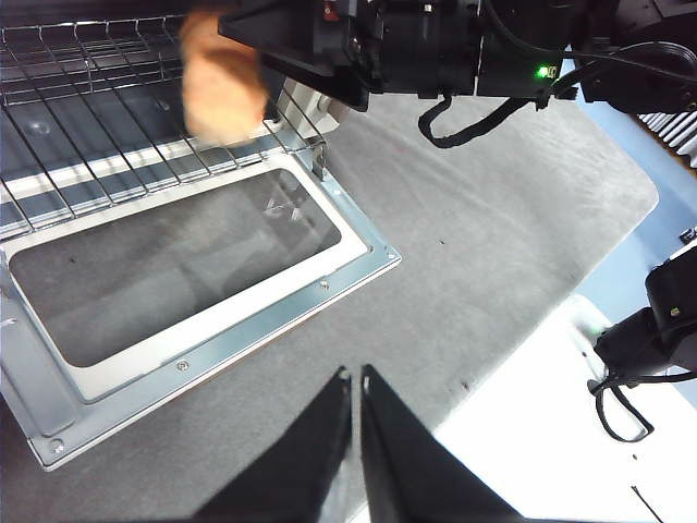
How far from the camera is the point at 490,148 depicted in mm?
689

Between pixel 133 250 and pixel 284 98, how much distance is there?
7.18 inches

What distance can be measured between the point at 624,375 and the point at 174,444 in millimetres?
428

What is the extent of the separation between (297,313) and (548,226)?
1.363 ft

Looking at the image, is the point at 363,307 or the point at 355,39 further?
the point at 363,307

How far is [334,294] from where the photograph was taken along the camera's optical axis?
1.250 feet

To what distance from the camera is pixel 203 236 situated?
16.21 inches

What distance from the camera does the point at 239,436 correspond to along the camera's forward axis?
1.104ft

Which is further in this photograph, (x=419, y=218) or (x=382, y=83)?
(x=419, y=218)

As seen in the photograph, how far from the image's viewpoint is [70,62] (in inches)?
15.18

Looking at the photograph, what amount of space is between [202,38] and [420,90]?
0.440 ft

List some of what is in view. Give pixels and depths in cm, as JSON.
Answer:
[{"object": "grey mat", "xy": [490, 251], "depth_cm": 56.4}, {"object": "bread", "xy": [223, 82], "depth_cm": 30.2}]

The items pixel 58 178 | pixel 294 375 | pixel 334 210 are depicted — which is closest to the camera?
pixel 58 178

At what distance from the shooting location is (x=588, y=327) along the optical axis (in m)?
0.56

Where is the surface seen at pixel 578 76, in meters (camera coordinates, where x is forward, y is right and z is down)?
(0.268, 0.119, -0.100)

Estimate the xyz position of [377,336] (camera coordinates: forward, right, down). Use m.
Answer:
(0.432, 0.018, 0.065)

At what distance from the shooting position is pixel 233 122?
32.2cm

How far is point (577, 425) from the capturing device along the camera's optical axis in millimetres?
471
